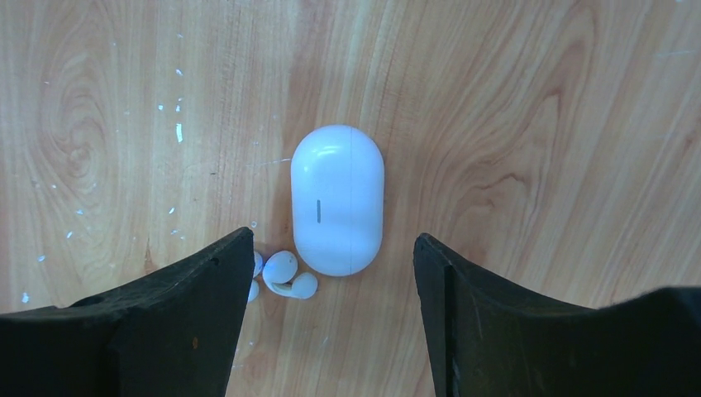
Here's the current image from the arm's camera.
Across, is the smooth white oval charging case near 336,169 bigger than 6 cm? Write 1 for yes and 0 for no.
0
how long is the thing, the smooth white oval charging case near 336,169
6.5 cm
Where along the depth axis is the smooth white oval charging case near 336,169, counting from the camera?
14.4 cm
